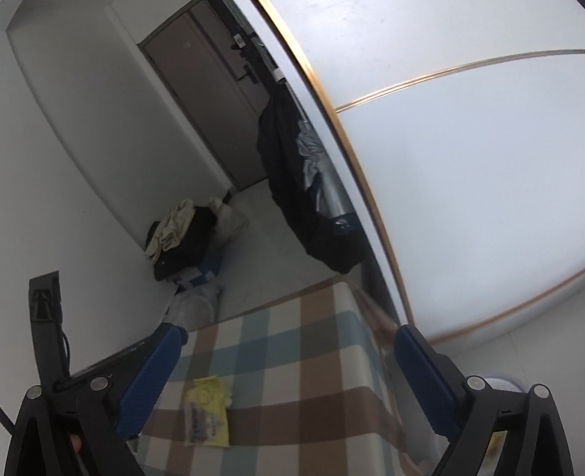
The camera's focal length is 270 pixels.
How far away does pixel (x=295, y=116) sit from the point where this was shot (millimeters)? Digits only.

477

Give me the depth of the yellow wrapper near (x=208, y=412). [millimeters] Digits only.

335

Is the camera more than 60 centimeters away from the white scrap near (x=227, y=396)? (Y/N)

N

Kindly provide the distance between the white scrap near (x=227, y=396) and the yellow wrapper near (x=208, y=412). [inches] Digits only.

1.8

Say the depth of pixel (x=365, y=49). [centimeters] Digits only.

23.8

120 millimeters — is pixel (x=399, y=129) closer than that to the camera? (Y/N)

N

